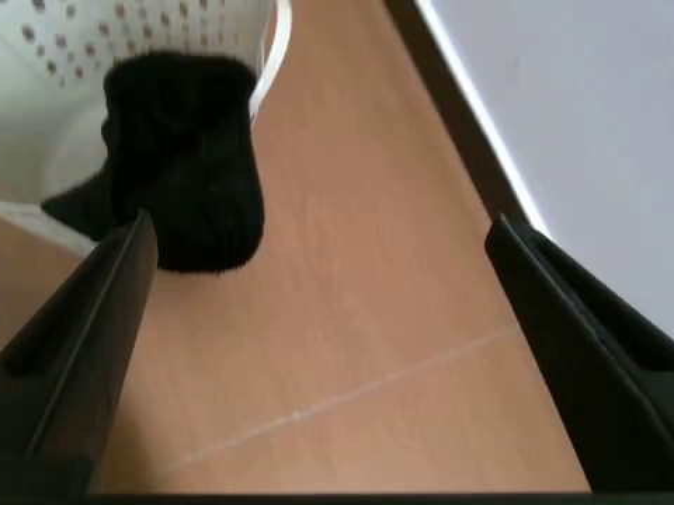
<question>From where this photo was taken, how far away is pixel 423,156 in cm?</question>
<answer>approx. 85.1cm</answer>
<question>Distance of pixel 259,295 from camera < 200cm?</question>
<answer>yes</answer>
<question>How far do you reckon pixel 384,225 is from pixel 354,41 in cm?</question>
<answer>approx. 39.7cm</answer>
